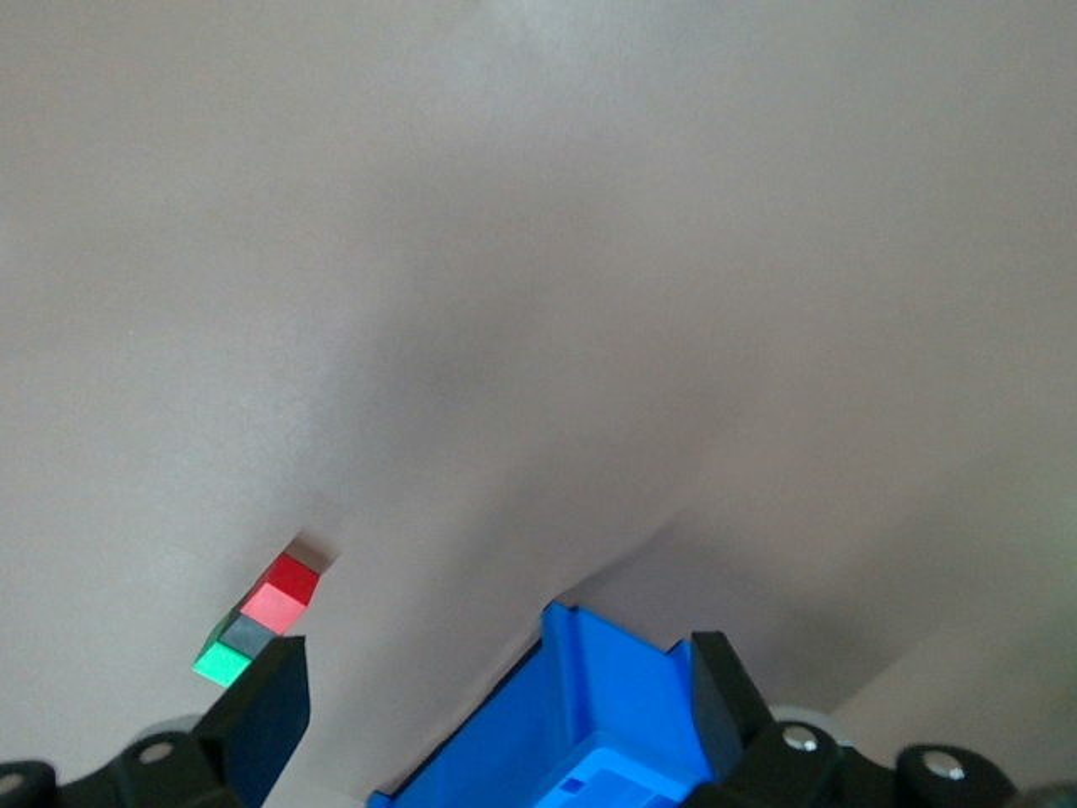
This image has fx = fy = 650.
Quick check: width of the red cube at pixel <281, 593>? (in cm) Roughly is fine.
4 cm
